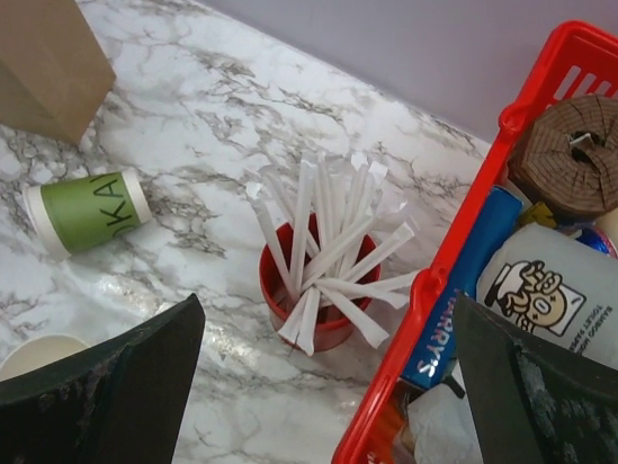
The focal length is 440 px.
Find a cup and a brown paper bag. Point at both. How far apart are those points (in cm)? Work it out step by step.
Cup: pixel (77, 214), depth ≈ 46.4 cm
Brown paper bag: pixel (46, 73), depth ≈ 48.7 cm
Offset in the image plane ≈ 16.6 cm
Depth offset = 48.7 - 46.4 = 2.3 cm
Total distance = sqrt(offset in the image plane^2 + depth offset^2) = sqrt(16.6^2 + 2.3^2) = 16.8 cm
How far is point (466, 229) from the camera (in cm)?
32.2
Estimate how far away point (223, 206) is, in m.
0.562
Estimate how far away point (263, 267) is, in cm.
39.3
